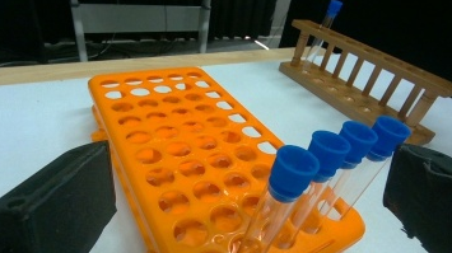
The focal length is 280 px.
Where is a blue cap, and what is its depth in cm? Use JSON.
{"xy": [294, 168], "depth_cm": 10.7}
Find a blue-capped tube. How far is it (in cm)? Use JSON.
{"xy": [329, 145], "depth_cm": 11.8}
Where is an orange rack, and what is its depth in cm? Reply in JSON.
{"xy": [194, 146], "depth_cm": 20.7}
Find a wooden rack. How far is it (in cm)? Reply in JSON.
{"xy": [350, 99], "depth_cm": 40.1}
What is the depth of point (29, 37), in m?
1.375
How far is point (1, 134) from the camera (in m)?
0.257
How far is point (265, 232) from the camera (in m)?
0.124
